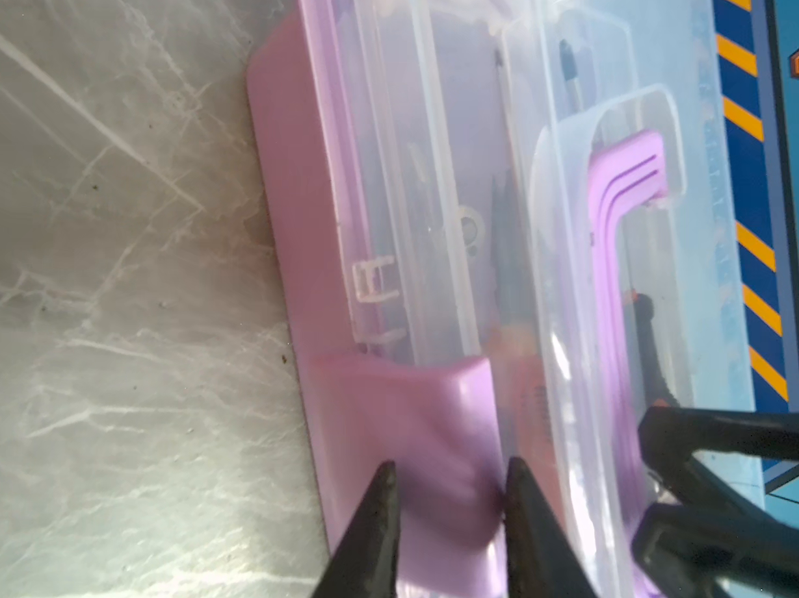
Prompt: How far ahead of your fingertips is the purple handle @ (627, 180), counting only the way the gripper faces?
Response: 0.052 m

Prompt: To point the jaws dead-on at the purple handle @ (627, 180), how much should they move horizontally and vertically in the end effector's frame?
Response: Right by 0.049 m, up by 0.046 m

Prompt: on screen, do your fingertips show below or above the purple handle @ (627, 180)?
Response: Below

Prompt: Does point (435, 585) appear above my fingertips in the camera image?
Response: No

